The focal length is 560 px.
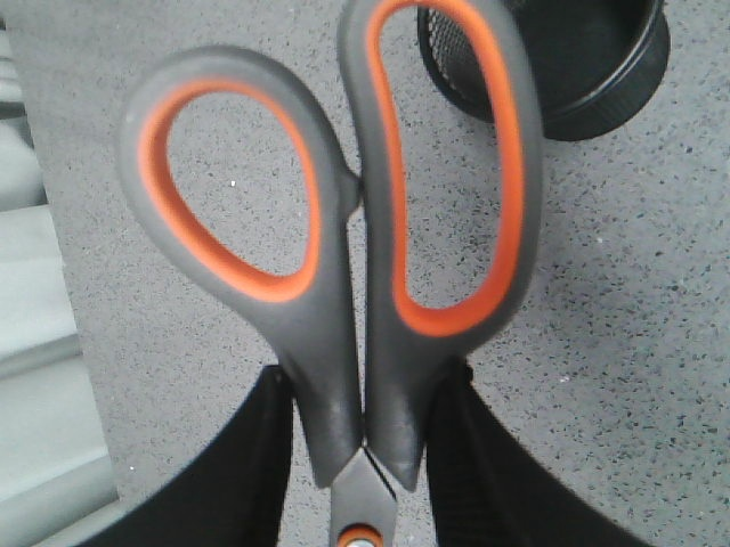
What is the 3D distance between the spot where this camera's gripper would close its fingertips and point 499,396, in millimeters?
222

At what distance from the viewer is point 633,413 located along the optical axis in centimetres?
28.4

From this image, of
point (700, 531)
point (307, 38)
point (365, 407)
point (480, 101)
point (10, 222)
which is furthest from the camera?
point (10, 222)

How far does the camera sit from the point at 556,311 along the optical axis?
0.987 feet

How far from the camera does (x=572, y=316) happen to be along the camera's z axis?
297 mm

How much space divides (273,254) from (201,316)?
0.088 m

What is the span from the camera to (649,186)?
0.904 feet

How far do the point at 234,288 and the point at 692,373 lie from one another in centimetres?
25.1

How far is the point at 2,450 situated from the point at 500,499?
48.6cm

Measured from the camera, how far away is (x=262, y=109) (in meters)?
0.396

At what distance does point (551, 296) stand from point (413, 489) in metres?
0.207

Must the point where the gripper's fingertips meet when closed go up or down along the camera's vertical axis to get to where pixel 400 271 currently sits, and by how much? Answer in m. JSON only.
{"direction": "up", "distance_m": 0.029}

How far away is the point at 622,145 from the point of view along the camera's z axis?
28.1cm

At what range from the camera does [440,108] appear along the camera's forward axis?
329 mm

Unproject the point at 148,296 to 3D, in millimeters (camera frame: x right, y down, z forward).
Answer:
(-179, 38, 467)

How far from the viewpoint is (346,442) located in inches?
4.41

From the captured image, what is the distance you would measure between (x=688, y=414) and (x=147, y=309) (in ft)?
1.280

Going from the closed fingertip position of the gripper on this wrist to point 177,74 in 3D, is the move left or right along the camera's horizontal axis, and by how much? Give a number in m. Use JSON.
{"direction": "left", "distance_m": 0.030}

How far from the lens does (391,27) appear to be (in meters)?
0.343

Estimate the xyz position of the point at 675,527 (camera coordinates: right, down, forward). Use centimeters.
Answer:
(15.2, 13.5, 27.7)

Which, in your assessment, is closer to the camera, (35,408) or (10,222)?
(35,408)

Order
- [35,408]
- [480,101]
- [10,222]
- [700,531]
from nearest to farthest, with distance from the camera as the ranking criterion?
[480,101] < [700,531] < [35,408] < [10,222]

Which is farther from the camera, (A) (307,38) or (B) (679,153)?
(A) (307,38)

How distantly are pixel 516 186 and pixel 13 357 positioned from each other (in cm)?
51.3

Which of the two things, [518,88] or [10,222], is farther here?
[10,222]

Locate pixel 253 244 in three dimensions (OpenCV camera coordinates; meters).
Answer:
(-0.081, -0.005, 0.407)

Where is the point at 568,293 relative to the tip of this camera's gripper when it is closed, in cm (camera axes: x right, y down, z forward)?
(10.7, -1.1, 18.1)
